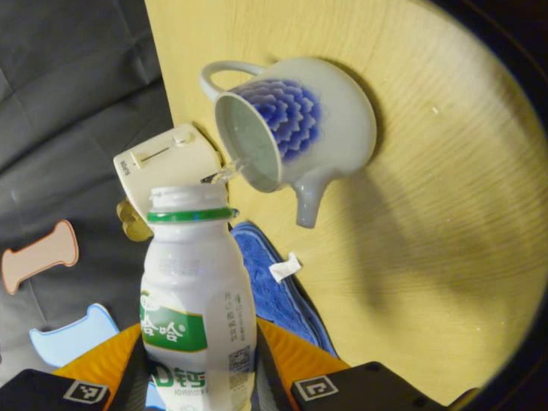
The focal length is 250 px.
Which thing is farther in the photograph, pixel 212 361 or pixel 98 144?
pixel 98 144

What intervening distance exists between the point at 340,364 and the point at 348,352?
0.972 feet

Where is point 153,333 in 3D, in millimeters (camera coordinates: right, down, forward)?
(-45, 60, 76)

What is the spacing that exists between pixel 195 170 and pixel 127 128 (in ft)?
1.137

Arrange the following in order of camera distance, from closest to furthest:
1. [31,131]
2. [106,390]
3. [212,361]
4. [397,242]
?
[106,390] < [212,361] < [397,242] < [31,131]

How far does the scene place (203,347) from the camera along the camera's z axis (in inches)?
2.94

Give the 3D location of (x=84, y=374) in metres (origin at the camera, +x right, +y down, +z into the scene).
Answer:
(-0.064, 0.074, 0.047)

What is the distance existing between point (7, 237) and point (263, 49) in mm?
894

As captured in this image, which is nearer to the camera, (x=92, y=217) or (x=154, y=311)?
(x=154, y=311)

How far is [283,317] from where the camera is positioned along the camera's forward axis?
401 mm

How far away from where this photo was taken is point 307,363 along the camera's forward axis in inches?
3.20

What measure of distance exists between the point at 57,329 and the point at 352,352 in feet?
2.292

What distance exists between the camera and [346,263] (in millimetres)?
239

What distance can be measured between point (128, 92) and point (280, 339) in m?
0.743

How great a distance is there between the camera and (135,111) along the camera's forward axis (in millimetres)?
545

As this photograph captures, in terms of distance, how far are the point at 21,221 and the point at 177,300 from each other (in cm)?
80.2

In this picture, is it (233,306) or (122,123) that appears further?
(122,123)

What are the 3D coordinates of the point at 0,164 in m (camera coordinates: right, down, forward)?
(-0.777, -0.173, 0.348)

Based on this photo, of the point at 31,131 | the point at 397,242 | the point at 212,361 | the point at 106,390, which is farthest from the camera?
the point at 31,131

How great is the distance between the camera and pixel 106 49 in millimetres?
482

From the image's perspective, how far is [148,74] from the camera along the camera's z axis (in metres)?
0.553

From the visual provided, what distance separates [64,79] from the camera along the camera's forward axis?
1.416ft

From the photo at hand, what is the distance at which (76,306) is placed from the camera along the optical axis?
40.7 centimetres
